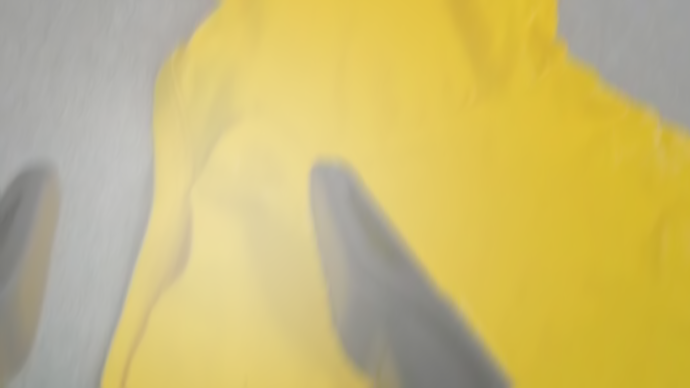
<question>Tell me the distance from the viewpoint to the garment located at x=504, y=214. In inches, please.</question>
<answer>About 10.5 in from the camera.</answer>
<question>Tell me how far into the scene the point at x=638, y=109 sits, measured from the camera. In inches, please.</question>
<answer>13.3 in.</answer>
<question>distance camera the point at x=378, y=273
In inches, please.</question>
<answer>3.4 in from the camera.</answer>
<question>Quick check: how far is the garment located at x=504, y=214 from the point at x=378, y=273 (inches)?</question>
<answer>I get 7.4 in.</answer>
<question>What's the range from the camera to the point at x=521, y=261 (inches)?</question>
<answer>Roughly 10.5 in from the viewpoint.</answer>
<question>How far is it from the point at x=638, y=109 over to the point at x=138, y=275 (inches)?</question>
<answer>They're about 10.1 in apart.</answer>
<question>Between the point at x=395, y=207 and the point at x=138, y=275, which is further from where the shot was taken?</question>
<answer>I think the point at x=395, y=207.</answer>
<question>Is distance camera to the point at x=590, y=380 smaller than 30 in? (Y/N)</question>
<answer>Y.</answer>
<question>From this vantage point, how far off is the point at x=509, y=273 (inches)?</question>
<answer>It's about 10.2 in away.</answer>
